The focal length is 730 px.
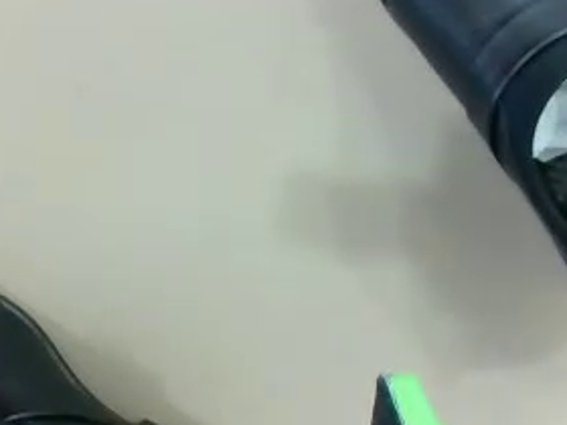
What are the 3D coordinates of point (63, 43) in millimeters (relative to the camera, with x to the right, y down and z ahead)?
(-126, -98, 407)

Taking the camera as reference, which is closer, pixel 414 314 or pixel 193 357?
pixel 414 314

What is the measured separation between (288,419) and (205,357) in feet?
0.193

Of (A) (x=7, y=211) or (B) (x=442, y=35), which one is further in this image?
(A) (x=7, y=211)

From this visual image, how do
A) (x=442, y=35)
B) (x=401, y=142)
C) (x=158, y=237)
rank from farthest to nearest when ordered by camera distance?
(x=158, y=237)
(x=401, y=142)
(x=442, y=35)

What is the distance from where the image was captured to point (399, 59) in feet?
1.218

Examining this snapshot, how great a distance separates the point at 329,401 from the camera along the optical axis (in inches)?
15.62

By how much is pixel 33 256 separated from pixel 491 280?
0.862 ft

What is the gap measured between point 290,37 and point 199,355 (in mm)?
182

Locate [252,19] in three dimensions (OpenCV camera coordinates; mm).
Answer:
(-15, -103, 384)

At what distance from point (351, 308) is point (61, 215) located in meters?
0.175

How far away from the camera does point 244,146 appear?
39.2cm

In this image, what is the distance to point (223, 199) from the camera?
1.304ft

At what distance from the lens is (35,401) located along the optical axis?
0.361 meters

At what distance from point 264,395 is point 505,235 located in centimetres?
15.7

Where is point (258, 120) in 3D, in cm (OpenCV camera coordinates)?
(-1.3, -4.9, 38.9)

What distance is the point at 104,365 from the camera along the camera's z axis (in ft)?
1.383

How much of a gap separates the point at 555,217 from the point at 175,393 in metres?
0.237

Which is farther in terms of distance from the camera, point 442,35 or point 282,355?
point 282,355

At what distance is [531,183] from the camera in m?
0.286

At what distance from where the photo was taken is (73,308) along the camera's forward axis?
0.422 m

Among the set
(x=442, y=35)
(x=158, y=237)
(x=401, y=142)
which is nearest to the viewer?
(x=442, y=35)

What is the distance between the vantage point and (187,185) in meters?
0.400
